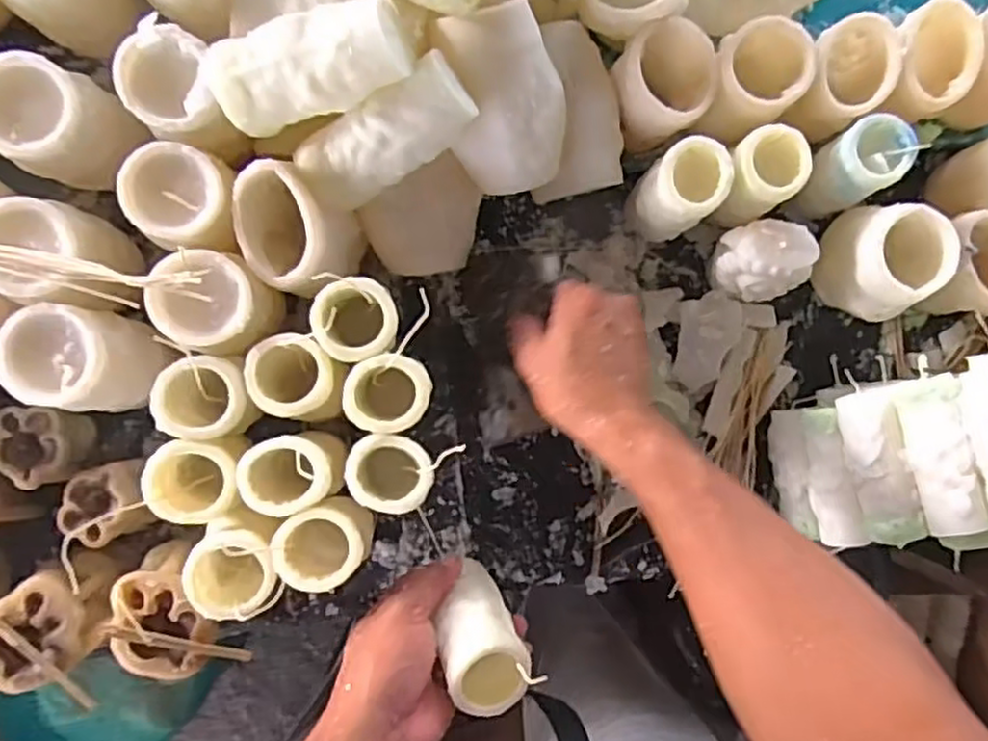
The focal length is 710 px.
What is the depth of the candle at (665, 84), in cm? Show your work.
Edges: (663, 19), (663, 144)
Actual span ≈ 9.1 cm
Span in pixels = 144 − 19 = 125 px
Depth = focal length × actual span ÷ span in pixels = 710 × 9.1 ÷ 125 = 51.7 cm
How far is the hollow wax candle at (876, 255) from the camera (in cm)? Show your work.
Edges: (816, 263), (960, 263)
Actual span ≈ 10.9 cm
Span in pixels = 960 − 816 = 144 px
Depth = focal length × actual span ÷ span in pixels = 710 × 10.9 ÷ 144 = 53.7 cm
